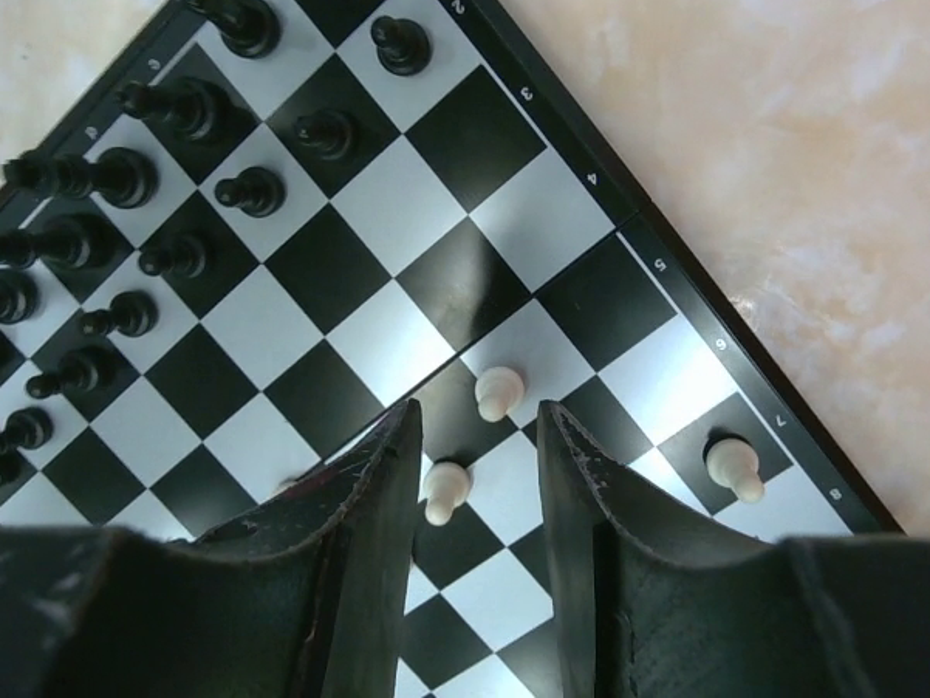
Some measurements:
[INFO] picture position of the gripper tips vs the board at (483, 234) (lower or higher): lower
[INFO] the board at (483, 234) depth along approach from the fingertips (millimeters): 64
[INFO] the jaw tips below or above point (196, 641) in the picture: above
